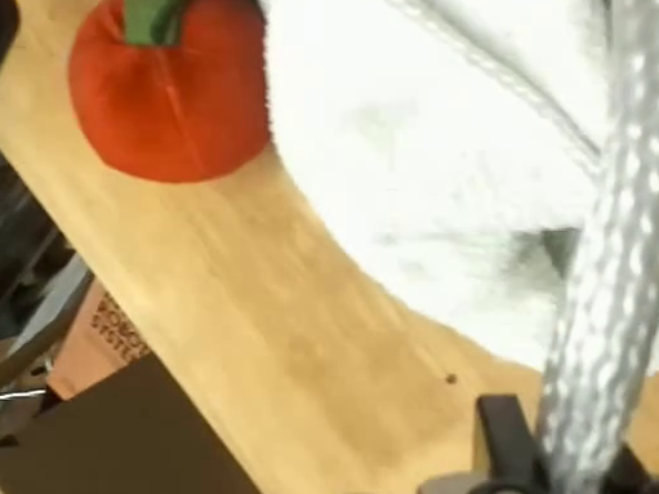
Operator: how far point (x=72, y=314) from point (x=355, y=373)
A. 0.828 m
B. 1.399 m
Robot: B
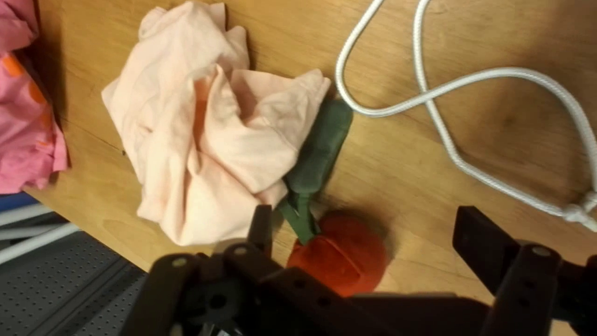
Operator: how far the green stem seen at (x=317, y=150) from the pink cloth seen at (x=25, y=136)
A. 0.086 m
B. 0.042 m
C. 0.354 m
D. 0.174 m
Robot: C
